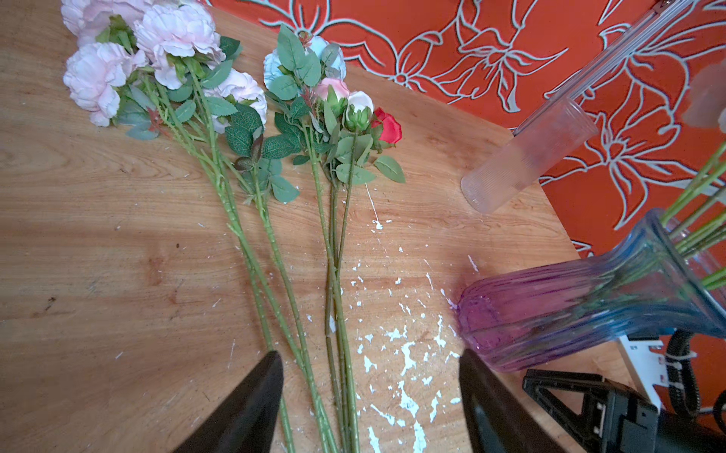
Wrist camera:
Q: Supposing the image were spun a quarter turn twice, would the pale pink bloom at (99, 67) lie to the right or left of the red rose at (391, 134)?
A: right
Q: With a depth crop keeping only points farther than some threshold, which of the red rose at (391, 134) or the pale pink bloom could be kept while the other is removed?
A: the red rose
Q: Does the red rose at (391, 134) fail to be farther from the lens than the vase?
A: no
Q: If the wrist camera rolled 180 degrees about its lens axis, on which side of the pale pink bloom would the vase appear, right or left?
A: left
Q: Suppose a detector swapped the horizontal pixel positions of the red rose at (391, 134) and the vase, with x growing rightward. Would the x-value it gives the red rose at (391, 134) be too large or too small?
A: too large
